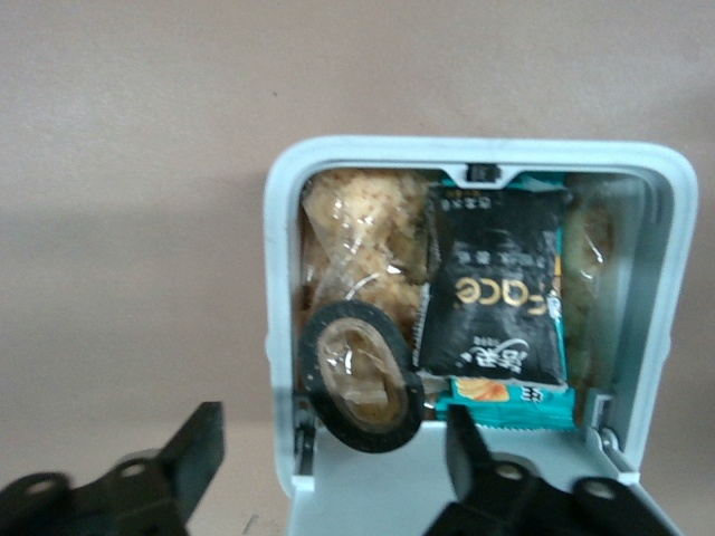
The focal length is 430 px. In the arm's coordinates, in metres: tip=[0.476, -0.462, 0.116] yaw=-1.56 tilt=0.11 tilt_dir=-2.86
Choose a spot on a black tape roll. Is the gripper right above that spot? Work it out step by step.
Black tape roll: pixel (363, 381)
Where the gripper would land: (333, 434)
Offset right in the picture ~ 0.012 m
Offset up in the picture ~ 0.019 m
Picture right, in the arm's axes = (cos(yaw), sin(yaw)) = (cos(-1.56), sin(-1.56)) = (0.011, -1.000)
Picture up, in the arm's axes = (-sin(yaw), cos(yaw)) = (1.000, 0.011)
Move = offset right * picture right + offset up * picture up = 0.012 * (0.011, -1.000) + 0.019 * (1.000, 0.011) = (0.019, -0.012) m
New position = tip + move = (0.476, -0.462) + (0.019, -0.012) = (0.495, -0.474) m
Length of the move = sqrt(0.019**2 + (-0.012)**2) = 0.022 m
Lined up (within 0.02 m)? 0.022 >= 0.02, so no
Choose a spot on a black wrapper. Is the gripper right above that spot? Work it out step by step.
Black wrapper: pixel (492, 295)
Where the gripper would land: (333, 434)
Offset right in the picture ~ 0.061 m
Offset up in the picture ~ 0.052 m
Picture right, in the arm's axes = (cos(yaw), sin(yaw)) = (cos(-1.56), sin(-1.56)) = (0.011, -1.000)
Picture up, in the arm's axes = (-sin(yaw), cos(yaw)) = (1.000, 0.011)
Move = offset right * picture right + offset up * picture up = 0.061 * (0.011, -1.000) + 0.052 * (1.000, 0.011) = (0.053, -0.060) m
New position = tip + move = (0.476, -0.462) + (0.053, -0.060) = (0.529, -0.522) m
Length of the move = sqrt(0.053**2 + (-0.060)**2) = 0.080 m
Lined up (within 0.02 m)? 0.080 >= 0.02, so no
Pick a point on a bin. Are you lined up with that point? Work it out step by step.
Bin: pixel (280, 223)
Where the gripper would land: (333, 434)
Offset right in the picture ~ -0.015 m
Offset up in the picture ~ 0.081 m
Picture right, in the arm's axes = (cos(yaw), sin(yaw)) = (cos(-1.56), sin(-1.56)) = (0.011, -1.000)
Picture up, in the arm's axes = (-sin(yaw), cos(yaw)) = (1.000, 0.011)
Move = offset right * picture right + offset up * picture up = -0.015 * (0.011, -1.000) + 0.081 * (1.000, 0.011) = (0.081, 0.016) m
New position = tip + move = (0.476, -0.462) + (0.081, 0.016) = (0.557, -0.446) m
Length of the move = sqrt(0.081**2 + 0.016**2) = 0.083 m
Lined up (within 0.02 m)? 0.083 >= 0.02, so no
